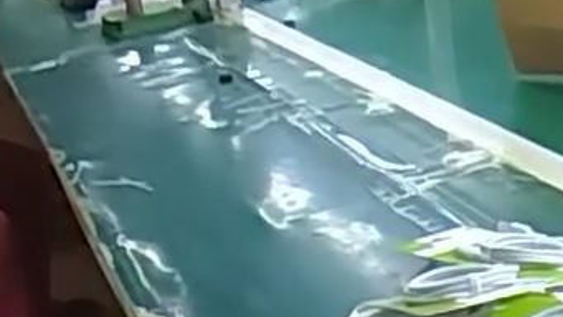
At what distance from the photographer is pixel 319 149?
1.163m

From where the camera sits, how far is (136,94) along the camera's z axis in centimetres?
166.3

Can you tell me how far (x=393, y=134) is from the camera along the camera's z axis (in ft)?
3.777

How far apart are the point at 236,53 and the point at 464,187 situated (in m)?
0.796

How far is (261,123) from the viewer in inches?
50.37

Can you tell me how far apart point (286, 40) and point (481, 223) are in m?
0.946

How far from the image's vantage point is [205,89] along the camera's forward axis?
154.7 cm

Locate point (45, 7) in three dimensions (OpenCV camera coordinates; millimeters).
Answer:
(-537, -346, 2416)

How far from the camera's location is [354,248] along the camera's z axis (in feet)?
2.976

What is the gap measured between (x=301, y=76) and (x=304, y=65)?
4.4 centimetres

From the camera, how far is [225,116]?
1.402 m

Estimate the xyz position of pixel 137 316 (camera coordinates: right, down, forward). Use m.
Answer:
(-0.116, 0.129, 0.828)

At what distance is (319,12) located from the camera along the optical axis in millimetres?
2433

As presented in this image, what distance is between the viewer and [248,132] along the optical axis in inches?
51.09

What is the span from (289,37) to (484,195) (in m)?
0.866

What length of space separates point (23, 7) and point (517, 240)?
198.8 centimetres

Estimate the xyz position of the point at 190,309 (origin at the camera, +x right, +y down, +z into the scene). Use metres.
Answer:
(-0.079, 0.132, 0.884)
